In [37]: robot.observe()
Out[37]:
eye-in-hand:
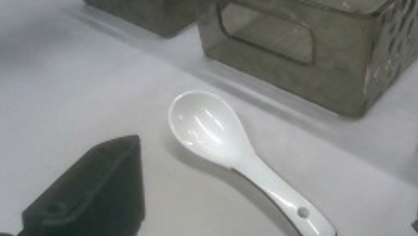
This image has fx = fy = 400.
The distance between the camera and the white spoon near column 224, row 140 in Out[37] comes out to 260 mm.
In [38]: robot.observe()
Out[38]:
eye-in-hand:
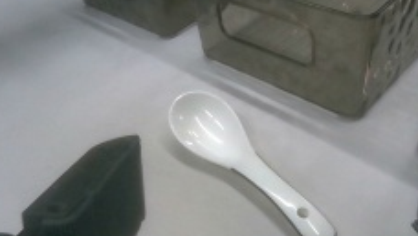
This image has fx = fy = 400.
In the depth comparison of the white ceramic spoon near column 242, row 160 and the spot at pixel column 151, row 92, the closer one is the white ceramic spoon near column 242, row 160.
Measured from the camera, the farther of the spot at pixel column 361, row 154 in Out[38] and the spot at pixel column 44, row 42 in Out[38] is the spot at pixel column 44, row 42 in Out[38].
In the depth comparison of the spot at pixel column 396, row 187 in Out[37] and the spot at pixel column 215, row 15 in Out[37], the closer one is the spot at pixel column 396, row 187 in Out[37].
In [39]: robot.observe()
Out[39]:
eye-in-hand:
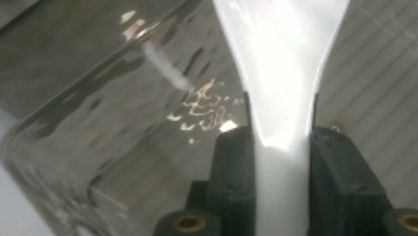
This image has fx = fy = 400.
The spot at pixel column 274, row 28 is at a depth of 88 mm.
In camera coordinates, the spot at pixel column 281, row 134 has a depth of 85 mm.
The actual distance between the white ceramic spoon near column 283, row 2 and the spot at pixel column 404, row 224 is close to 52 mm.
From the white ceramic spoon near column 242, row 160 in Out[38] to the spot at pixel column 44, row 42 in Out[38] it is 265 mm.
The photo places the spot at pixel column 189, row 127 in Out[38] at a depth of 266 mm.
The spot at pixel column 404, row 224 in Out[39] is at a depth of 63 mm.
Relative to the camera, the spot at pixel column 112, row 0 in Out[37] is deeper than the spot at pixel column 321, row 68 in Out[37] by 159 mm.
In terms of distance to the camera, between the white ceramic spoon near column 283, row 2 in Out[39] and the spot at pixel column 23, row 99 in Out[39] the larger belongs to the spot at pixel column 23, row 99 in Out[39].
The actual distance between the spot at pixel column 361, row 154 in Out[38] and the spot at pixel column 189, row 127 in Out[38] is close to 111 mm.
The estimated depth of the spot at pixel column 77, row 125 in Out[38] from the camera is 303 mm.
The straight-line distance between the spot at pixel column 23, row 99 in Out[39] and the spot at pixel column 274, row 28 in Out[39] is 168 mm.
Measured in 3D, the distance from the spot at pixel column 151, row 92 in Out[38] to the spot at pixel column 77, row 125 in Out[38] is 60 mm.
